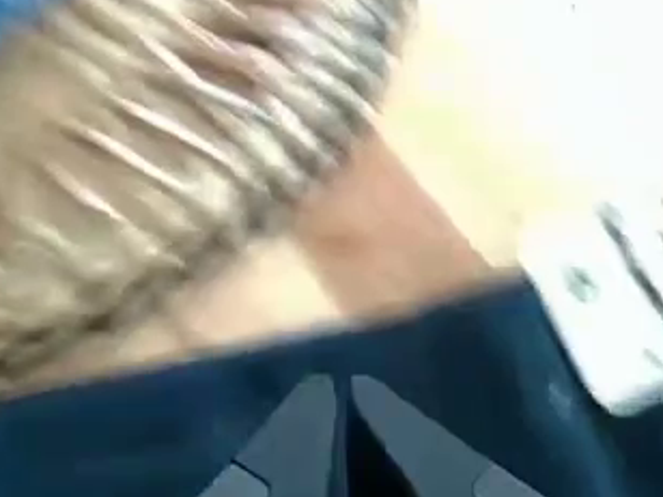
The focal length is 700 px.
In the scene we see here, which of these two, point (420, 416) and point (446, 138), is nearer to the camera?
point (420, 416)

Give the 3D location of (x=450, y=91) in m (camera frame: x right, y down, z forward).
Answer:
(0.038, -0.051, 0.236)

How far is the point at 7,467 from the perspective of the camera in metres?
0.164

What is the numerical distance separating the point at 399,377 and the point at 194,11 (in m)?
0.134

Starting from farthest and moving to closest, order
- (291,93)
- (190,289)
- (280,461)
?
(291,93)
(190,289)
(280,461)

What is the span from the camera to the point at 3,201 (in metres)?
0.193

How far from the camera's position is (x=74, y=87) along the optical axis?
0.210 metres

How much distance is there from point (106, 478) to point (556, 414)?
0.391 feet

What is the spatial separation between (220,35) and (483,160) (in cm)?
9.3

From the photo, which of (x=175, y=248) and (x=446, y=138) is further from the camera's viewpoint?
(x=446, y=138)

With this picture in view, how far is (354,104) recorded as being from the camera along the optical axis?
224mm

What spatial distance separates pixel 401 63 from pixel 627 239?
0.091 m

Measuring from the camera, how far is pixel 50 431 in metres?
0.169

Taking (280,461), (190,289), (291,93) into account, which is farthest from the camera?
(291,93)

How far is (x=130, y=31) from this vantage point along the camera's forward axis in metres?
0.220

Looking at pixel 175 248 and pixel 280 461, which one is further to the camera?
pixel 175 248

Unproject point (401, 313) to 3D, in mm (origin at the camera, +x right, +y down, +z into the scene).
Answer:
(19, 18, 201)

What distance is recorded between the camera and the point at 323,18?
23.6cm

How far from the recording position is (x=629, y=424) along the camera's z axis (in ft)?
0.638

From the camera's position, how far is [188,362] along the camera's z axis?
18.4 centimetres

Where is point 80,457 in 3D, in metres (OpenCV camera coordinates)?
(-0.063, 0.052, 0.167)

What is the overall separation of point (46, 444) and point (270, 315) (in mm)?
68

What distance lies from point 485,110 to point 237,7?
0.088 meters
